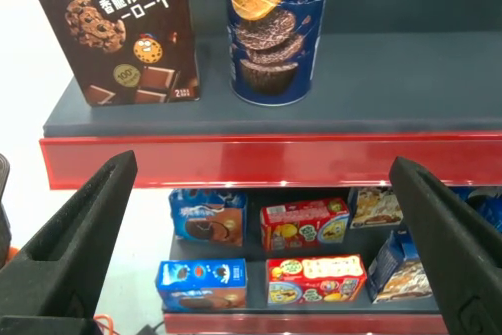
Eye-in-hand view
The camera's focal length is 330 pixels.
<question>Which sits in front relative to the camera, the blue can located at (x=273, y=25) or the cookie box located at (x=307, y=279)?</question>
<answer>The blue can</answer>
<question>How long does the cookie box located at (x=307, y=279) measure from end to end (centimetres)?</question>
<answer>14.3 centimetres</answer>
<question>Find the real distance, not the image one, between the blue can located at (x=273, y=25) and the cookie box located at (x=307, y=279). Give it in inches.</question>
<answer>14.6 inches</answer>
